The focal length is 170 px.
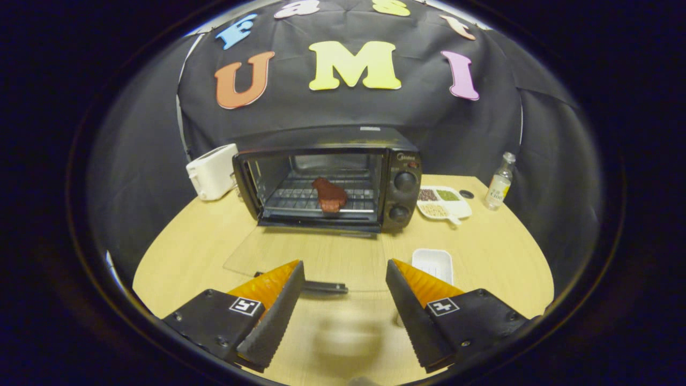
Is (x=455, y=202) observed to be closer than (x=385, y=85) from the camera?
Yes

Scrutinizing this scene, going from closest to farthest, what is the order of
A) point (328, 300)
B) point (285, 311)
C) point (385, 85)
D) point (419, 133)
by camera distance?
point (285, 311), point (328, 300), point (385, 85), point (419, 133)

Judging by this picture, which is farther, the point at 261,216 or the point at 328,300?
the point at 261,216

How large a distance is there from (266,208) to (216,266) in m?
0.195

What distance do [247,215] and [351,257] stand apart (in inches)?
12.19

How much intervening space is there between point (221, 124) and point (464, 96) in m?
1.101

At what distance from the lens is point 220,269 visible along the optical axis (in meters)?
0.240

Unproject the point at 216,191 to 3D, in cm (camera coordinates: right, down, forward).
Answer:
(-44.6, -2.0, 46.1)

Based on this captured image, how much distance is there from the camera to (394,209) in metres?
0.302

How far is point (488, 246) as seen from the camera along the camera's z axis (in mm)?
269

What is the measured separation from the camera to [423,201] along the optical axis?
16.62 inches

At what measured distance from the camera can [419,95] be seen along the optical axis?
1.745 ft

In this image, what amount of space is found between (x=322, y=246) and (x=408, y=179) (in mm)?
212

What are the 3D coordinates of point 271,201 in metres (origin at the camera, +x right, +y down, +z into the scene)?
(-0.176, 0.013, 0.374)

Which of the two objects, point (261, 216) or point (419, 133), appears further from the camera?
point (419, 133)

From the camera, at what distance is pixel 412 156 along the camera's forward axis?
24.4 cm

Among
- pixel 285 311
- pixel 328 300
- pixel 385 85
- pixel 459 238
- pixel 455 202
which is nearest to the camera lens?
pixel 285 311

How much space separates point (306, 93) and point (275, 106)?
14.0cm

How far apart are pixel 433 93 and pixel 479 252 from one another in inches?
26.38

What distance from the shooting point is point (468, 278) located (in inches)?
8.37

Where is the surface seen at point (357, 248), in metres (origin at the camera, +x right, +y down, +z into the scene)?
(0.019, 0.114, 0.314)

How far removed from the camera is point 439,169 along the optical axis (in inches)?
27.44

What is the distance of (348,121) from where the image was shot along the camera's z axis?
0.612 meters
